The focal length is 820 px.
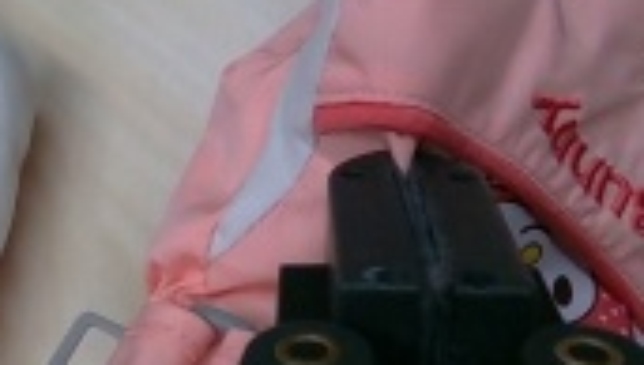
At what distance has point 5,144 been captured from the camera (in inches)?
7.10

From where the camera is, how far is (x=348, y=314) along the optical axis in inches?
3.02

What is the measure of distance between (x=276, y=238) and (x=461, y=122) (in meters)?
0.030

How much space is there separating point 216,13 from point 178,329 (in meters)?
0.116

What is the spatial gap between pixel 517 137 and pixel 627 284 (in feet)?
0.089

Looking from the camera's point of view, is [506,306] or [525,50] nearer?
[506,306]

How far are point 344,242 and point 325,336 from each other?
1.5cm

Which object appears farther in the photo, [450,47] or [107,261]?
[107,261]

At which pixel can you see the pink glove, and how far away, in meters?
(540, 47), 0.121 meters

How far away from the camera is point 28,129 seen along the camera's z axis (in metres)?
0.189

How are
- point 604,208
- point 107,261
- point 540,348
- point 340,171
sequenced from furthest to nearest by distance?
1. point 107,261
2. point 604,208
3. point 340,171
4. point 540,348

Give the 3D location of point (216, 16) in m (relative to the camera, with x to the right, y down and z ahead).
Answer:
(-0.027, -0.043, 0.211)

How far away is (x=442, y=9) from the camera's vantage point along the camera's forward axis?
0.359 feet

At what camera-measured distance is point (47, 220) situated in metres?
0.195

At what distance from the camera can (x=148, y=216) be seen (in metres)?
0.192

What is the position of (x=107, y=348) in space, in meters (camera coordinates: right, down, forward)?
(-0.047, 0.036, 0.181)

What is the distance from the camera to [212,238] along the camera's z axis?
12.5 cm

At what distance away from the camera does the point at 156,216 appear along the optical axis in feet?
0.630
